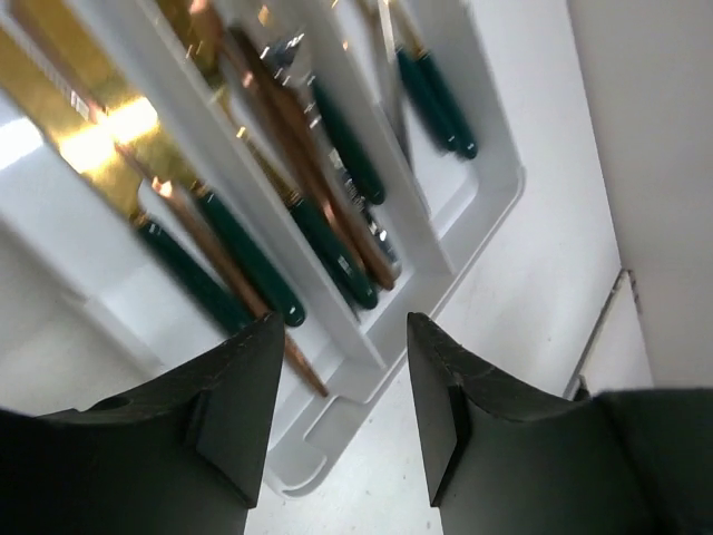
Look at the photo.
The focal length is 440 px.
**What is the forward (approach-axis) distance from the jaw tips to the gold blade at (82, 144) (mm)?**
~59 mm.

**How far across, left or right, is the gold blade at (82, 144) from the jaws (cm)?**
Left 9.8 cm.

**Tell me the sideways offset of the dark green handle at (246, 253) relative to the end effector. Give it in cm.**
Left 4.7 cm.

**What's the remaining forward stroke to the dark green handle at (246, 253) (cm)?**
~5.5 cm.

